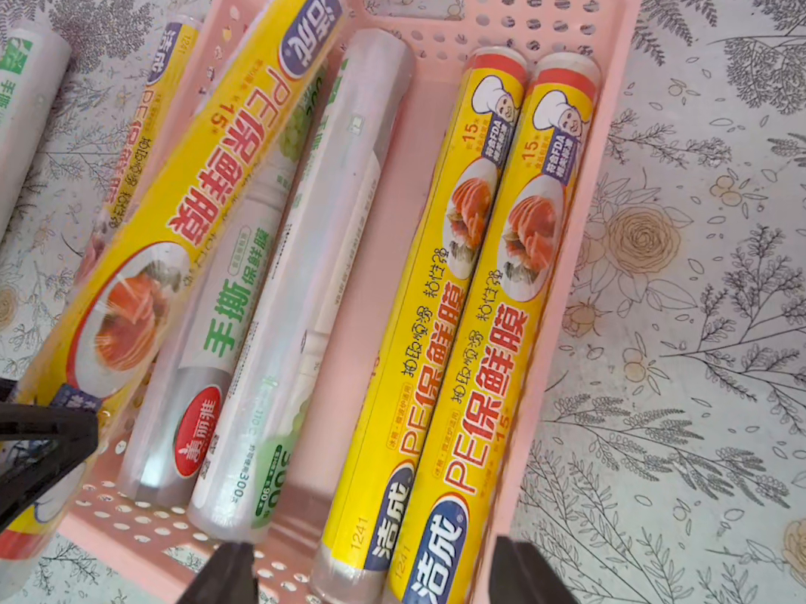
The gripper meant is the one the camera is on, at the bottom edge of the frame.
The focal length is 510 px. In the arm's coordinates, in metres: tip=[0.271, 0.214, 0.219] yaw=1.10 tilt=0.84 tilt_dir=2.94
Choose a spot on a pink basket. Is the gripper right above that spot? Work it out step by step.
Pink basket: pixel (539, 7)
Spot straight below the gripper: (469, 518)
Gap right in the picture ≈ 0.056 m
Gap up in the picture ≈ 0.249 m
Picture right, in the arm's axes = (cos(yaw), sin(yaw)) = (cos(1.10), sin(1.10)) = (0.454, 0.891)
Picture up, in the arm's axes = (-sin(yaw), cos(yaw)) = (-0.891, 0.454)
Move = gap right × picture right + gap up × picture up = 0.056 × (0.454, 0.891) + 0.249 × (-0.891, 0.454) = (-0.196, 0.163) m
New position = tip + move = (0.271, 0.214) + (-0.196, 0.163) = (0.075, 0.377) m
Distance to move = √((-0.196)² + 0.163²) = 0.255 m
Lined up (within 0.02 m)? 0.255 ≥ 0.02, so no
